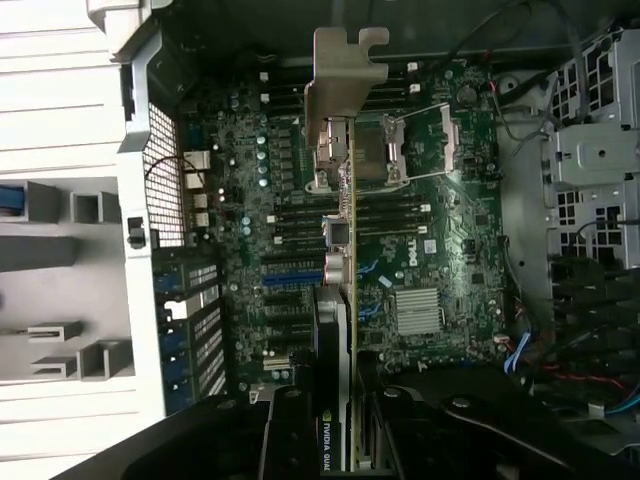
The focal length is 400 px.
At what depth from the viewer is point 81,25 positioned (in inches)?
15.87

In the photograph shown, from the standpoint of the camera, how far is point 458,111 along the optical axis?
391 millimetres

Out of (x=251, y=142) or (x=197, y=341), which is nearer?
(x=197, y=341)

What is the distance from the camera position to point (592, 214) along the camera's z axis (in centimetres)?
35.5

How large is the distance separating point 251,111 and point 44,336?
0.984ft

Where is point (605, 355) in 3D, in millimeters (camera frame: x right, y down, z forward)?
(238, 92, 323)

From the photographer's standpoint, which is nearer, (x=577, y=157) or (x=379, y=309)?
(x=577, y=157)

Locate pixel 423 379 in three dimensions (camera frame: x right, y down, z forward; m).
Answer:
(0.097, 0.124, 0.362)

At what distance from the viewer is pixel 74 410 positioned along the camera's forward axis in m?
0.411

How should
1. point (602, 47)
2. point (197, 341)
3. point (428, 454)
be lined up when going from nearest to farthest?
point (428, 454), point (197, 341), point (602, 47)

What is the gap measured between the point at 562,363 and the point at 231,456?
0.345 meters

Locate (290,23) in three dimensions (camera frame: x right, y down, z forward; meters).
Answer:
(-0.023, -0.179, 0.316)

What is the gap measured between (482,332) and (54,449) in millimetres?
463

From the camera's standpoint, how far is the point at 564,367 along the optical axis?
34.2 centimetres

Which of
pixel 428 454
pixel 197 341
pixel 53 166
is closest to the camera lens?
pixel 428 454

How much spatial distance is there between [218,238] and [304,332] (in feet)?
0.414

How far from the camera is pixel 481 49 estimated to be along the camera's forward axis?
37.8cm

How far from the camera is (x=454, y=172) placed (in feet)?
1.283

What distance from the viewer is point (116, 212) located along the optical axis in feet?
1.275

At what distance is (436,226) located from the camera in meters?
0.392

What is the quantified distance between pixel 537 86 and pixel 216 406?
45.2 cm

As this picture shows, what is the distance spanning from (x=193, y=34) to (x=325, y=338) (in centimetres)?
28.1
